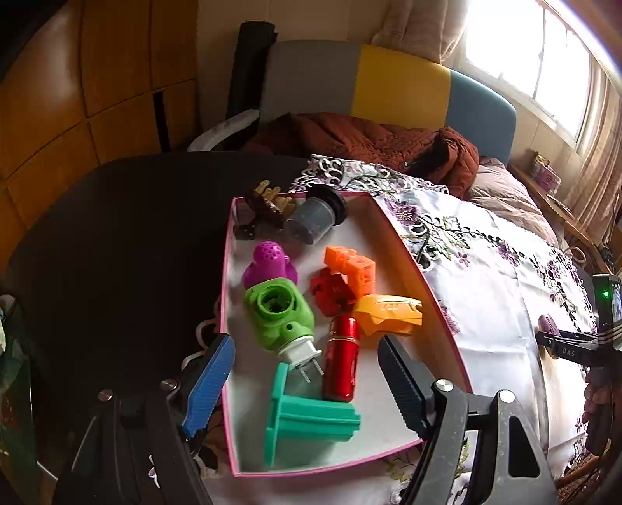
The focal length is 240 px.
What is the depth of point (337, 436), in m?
0.126
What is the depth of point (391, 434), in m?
0.149
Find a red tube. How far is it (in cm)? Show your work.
Position in the image: (342, 346)
Edges: (325, 356), (357, 360)
Apparent span = √((357 − 325)² + (360 − 356)²) = 32 px
Actual span ≈ 2.4 cm
Distance from the camera = focal length × actual span / apparent span = 240 × 2.4 / 32 = 18.0 cm
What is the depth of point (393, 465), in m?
0.131
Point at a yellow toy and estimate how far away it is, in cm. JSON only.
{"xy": [376, 312], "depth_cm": 19.3}
